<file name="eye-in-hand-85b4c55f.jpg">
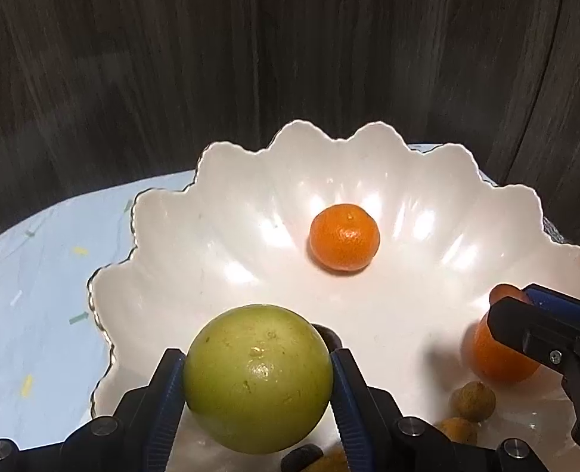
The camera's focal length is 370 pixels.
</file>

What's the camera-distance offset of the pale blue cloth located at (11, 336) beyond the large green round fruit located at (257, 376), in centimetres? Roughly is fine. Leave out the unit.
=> 10
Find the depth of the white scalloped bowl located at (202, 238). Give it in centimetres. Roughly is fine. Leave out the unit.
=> 22
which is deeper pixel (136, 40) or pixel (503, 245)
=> pixel (136, 40)
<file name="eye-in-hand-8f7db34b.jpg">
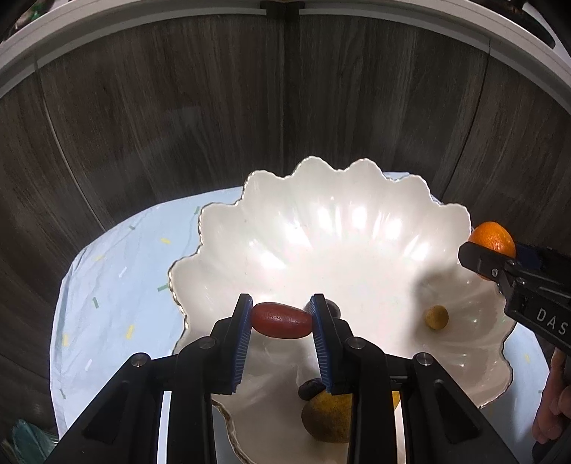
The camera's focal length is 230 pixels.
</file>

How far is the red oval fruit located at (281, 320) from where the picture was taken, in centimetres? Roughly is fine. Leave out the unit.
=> 10
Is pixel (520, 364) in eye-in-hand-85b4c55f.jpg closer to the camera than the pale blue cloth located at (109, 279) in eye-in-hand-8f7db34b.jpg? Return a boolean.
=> True
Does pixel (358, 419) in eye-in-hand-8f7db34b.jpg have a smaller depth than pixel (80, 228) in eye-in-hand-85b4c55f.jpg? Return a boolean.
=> True
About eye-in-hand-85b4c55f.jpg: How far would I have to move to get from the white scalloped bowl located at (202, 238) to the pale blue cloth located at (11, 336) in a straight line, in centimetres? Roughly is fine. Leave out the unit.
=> 15
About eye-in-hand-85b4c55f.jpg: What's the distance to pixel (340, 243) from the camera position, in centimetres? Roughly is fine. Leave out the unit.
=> 22
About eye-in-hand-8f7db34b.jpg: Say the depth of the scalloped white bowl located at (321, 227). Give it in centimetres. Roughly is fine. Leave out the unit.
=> 24
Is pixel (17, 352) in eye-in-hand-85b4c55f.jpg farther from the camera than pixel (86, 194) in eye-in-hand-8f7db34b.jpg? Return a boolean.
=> False
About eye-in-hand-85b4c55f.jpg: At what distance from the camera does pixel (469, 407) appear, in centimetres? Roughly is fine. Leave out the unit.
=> 16
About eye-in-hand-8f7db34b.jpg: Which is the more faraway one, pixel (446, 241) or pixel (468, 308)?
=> pixel (446, 241)
